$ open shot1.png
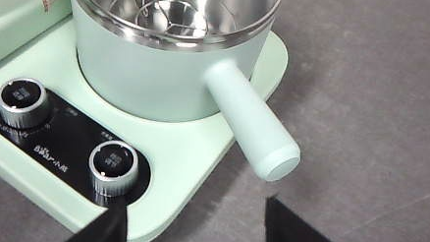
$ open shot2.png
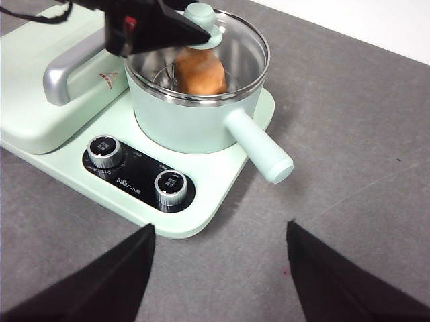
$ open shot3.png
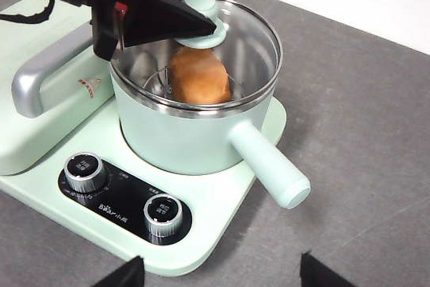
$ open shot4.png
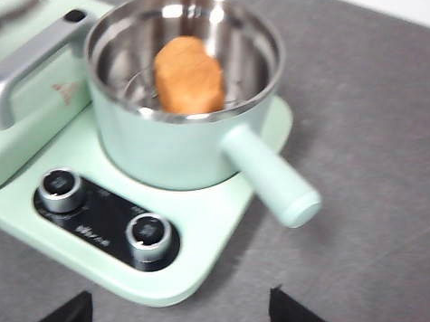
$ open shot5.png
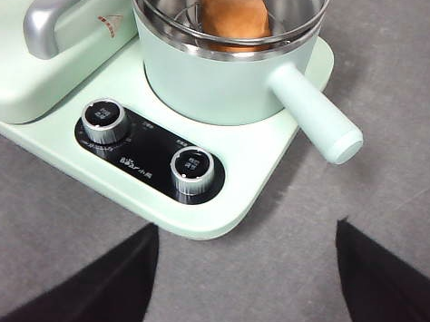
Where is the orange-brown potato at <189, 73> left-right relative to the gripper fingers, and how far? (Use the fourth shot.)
Right by 0.3 inches
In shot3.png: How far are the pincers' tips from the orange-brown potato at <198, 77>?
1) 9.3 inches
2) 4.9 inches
1
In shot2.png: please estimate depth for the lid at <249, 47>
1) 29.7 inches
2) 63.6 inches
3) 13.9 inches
3
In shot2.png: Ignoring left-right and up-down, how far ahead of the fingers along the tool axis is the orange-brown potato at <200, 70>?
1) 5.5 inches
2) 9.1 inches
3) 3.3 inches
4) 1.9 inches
2
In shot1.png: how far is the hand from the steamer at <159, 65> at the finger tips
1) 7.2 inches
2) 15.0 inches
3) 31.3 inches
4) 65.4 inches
1
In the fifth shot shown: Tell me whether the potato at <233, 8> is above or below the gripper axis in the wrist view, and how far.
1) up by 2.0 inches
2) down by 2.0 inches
1
